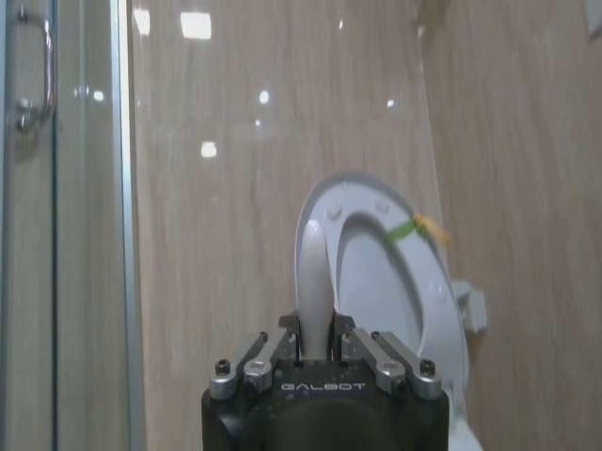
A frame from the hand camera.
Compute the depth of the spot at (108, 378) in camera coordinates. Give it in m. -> ~0.640 m
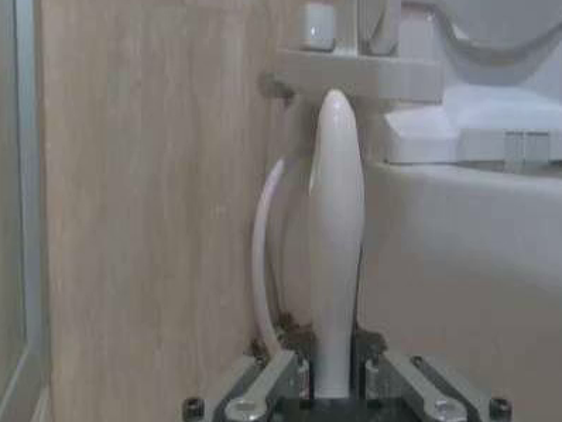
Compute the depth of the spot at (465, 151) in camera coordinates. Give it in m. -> ~0.538 m
